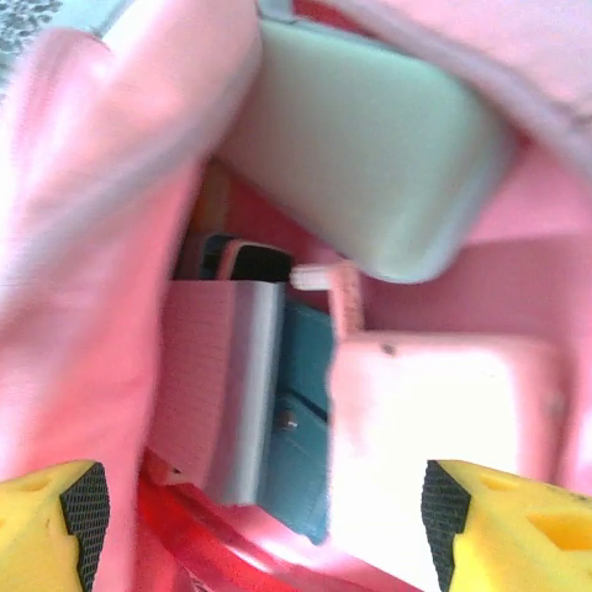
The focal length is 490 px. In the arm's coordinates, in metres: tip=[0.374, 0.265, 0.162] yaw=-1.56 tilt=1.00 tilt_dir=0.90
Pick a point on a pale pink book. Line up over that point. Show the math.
Pale pink book: at (435, 445)
Spot straight below the gripper: (463, 438)
Gap right in the picture ≈ -0.009 m
Gap up in the picture ≈ -0.003 m
Picture right, in the arm's axes = (cos(yaw), sin(yaw)) = (cos(-1.56), sin(-1.56)) = (0.011, -1.000)
Picture up, in the arm's axes = (-sin(yaw), cos(yaw)) = (1.000, 0.011)
Move = gap right × picture right + gap up × picture up = -0.009 × (0.011, -1.000) + (-0.003) × (1.000, 0.011) = (-0.003, 0.009) m
Target = tip + move = (0.374, 0.265) + (-0.003, 0.009) = (0.371, 0.274) m
Distance to move = √((-0.003)² + 0.009²) = 0.009 m
Lined up to begin with (within 0.02 m)? 0.009 < 0.02, so yes
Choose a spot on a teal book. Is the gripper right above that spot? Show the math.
Teal book: at (306, 421)
Spot straight below the gripper: (463, 438)
Gap right in the picture ≈ -0.084 m
Gap up in the picture ≈ -0.004 m
Picture right, in the arm's axes = (cos(yaw), sin(yaw)) = (cos(-1.56), sin(-1.56)) = (0.011, -1.000)
Picture up, in the arm's axes = (-sin(yaw), cos(yaw)) = (1.000, 0.011)
Move = gap right × picture right + gap up × picture up = -0.084 × (0.011, -1.000) + (-0.004) × (1.000, 0.011) = (-0.005, 0.084) m
Target = tip + move = (0.374, 0.265) + (-0.005, 0.084) = (0.369, 0.349) m
Distance to move = √((-0.005)² + 0.084²) = 0.084 m
Lined up (within 0.02 m)? 0.084 ≥ 0.02, so no
